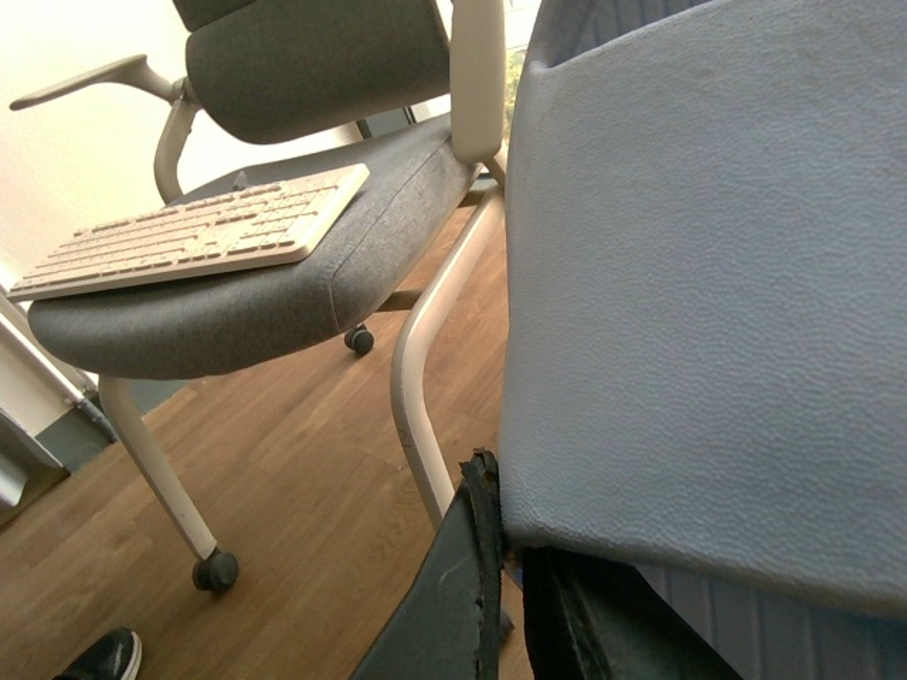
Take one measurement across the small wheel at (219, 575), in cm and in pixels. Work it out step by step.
True size ~ 5.6 cm
Edges: (204, 561), (230, 586)
Size in pixels = sqrt((230 - 204)**2 + (586 - 561)**2) = 36 px
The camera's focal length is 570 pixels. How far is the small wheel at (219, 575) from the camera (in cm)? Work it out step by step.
Distance = focal length * true size / size in pixels = 570 * 5.6 / 36 = 88.7 cm
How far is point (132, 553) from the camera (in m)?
1.012
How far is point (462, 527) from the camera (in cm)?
7.4
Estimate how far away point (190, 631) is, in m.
0.808
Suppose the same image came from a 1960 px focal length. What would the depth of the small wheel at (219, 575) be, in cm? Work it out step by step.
Distance = focal length * true size / size in pixels = 1960 * 5.6 / 36 = 304.9 cm
